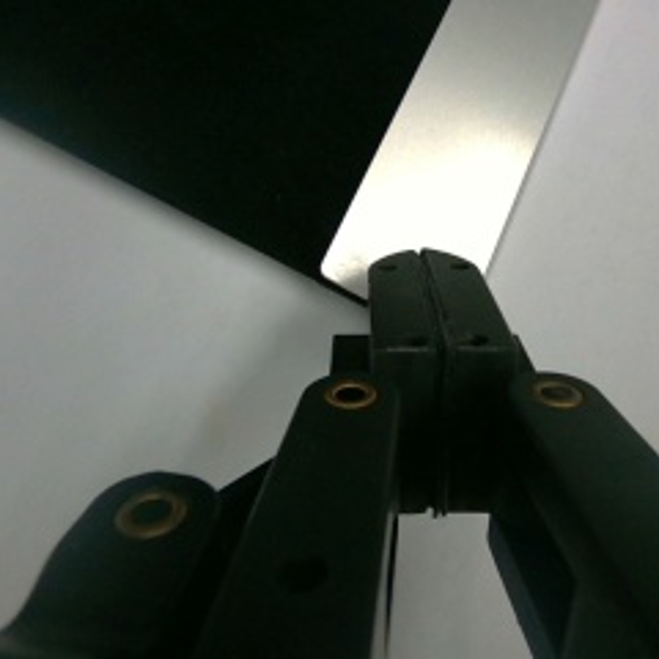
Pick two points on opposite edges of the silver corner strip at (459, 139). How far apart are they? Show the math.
True span ≈ 2.9 cm
Opposite edges: (398, 110), (524, 170)
Apparent span = √((524 - 398)² + (170 - 110)²) = 140 px
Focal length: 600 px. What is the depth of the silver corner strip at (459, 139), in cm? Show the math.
Distance from the camera = focal length · true span / apparent span = 600 · 2.9 / 140 = 12.4 cm
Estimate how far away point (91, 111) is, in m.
0.100
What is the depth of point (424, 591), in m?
0.106
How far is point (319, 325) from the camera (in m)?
0.108
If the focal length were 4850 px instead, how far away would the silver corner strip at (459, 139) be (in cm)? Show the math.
Distance from the camera = focal length · true span / apparent span = 4850 · 2.9 / 140 = 100.5 cm
